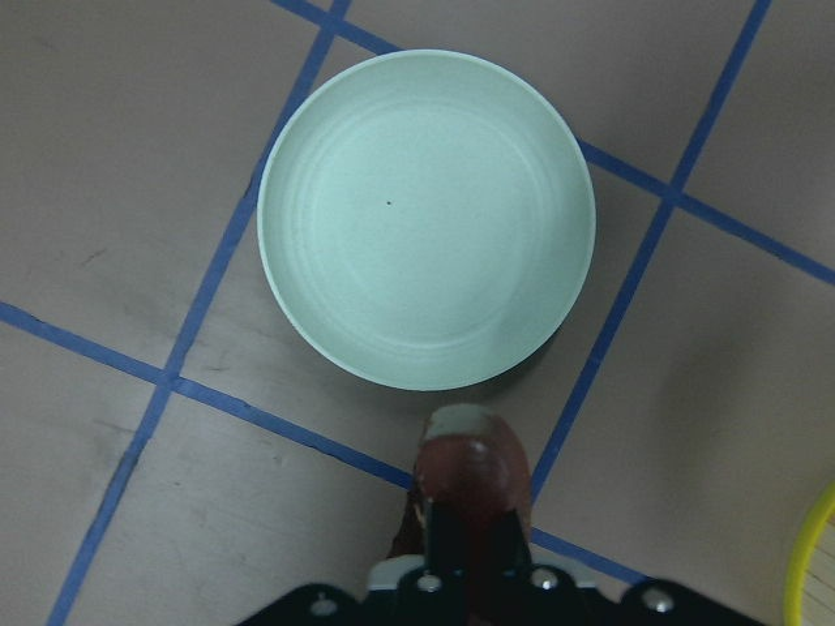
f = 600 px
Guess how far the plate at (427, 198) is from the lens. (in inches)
roughly 14.9 in
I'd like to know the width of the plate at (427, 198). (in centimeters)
roughly 20.1 cm
